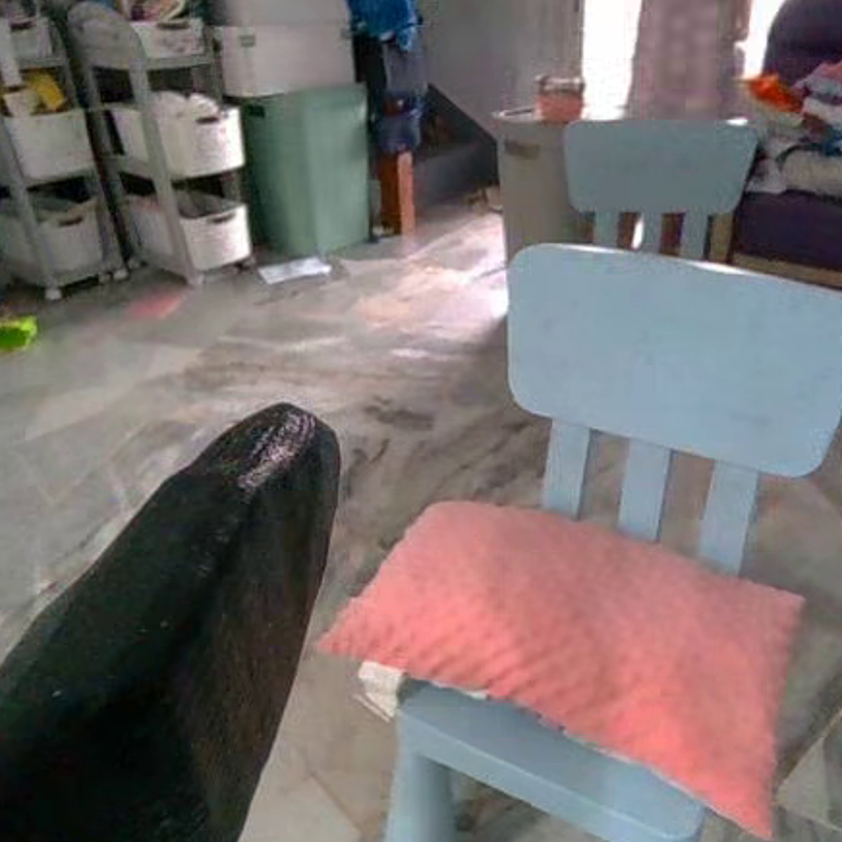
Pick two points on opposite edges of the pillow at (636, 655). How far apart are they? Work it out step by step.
True size ≈ 39.6 cm
Endpoints: (393, 552), (777, 715)
Size in the image = √((777 - 393)² + (715 - 552)²) = 417 px
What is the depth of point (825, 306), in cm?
70.4
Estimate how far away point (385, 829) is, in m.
0.92
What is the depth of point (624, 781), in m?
0.66
